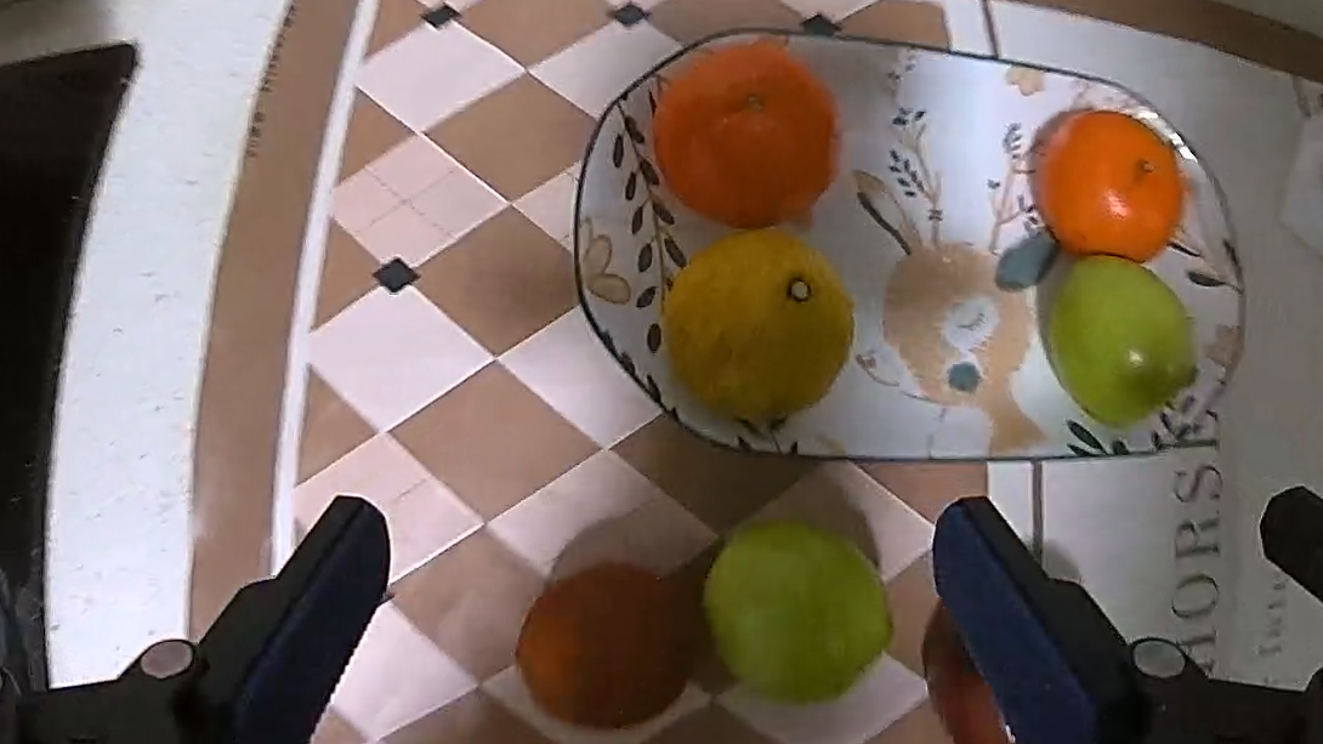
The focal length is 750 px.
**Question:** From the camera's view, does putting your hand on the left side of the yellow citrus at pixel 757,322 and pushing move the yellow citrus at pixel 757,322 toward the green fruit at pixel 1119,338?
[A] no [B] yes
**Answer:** B

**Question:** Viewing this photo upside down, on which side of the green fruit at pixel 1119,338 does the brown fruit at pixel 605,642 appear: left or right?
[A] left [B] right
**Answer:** B

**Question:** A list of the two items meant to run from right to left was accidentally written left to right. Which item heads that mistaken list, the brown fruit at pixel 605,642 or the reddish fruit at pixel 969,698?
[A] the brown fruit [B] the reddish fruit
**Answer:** A

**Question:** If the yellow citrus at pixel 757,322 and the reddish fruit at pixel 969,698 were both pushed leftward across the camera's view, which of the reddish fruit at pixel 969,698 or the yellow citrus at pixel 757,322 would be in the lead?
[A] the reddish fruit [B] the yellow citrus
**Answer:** B

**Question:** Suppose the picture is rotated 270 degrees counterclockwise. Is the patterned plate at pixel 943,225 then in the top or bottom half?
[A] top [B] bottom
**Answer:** B

